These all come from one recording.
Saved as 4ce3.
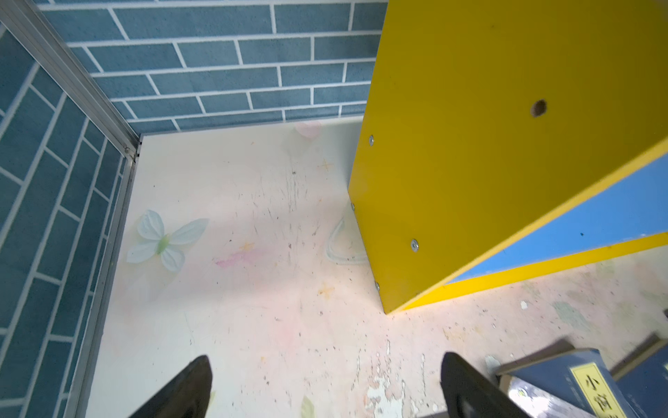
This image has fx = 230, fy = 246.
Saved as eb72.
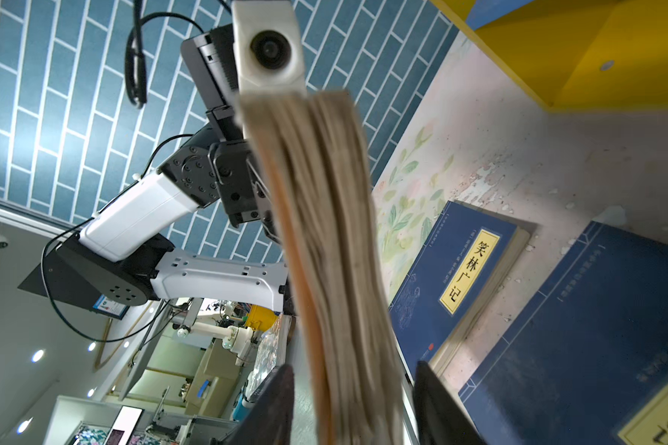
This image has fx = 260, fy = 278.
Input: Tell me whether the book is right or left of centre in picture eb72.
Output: Right.
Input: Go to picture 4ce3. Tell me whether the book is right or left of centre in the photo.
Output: Right.
